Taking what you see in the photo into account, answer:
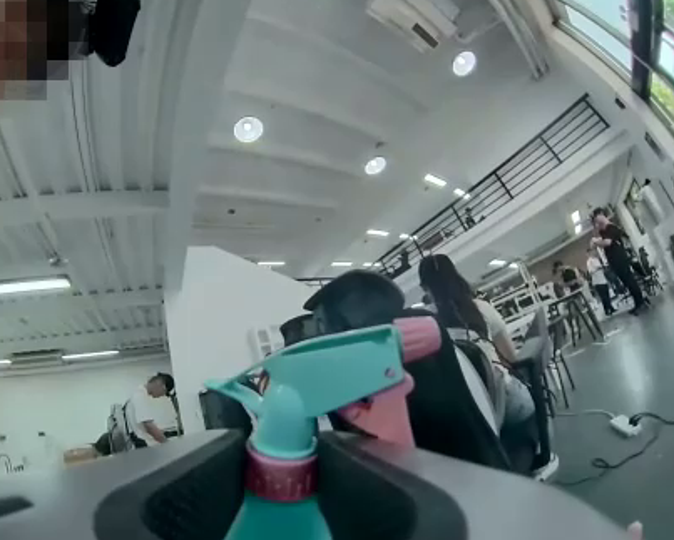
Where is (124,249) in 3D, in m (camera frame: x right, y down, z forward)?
(-2.238, -0.295, 2.127)

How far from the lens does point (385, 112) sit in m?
5.42

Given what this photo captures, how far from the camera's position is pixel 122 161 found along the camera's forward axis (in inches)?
54.41

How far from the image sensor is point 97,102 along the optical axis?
3.204 feet

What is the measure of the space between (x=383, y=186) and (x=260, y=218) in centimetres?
350.7

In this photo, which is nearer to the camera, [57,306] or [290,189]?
[57,306]

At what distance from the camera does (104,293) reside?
2.58m

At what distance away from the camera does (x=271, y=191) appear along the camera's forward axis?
20.938ft

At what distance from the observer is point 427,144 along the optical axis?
5945 mm

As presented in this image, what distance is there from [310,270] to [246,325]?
15.289 ft

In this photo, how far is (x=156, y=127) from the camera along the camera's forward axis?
4.374ft

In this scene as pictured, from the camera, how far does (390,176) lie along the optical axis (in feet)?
22.09

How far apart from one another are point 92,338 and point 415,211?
27.176 ft

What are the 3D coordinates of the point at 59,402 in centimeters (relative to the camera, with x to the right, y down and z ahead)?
(-556.6, 256.5, 274.9)

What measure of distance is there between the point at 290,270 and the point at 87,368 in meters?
6.42

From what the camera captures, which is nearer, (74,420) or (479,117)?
(74,420)

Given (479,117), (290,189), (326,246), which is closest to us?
(479,117)

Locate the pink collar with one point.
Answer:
(280, 472)
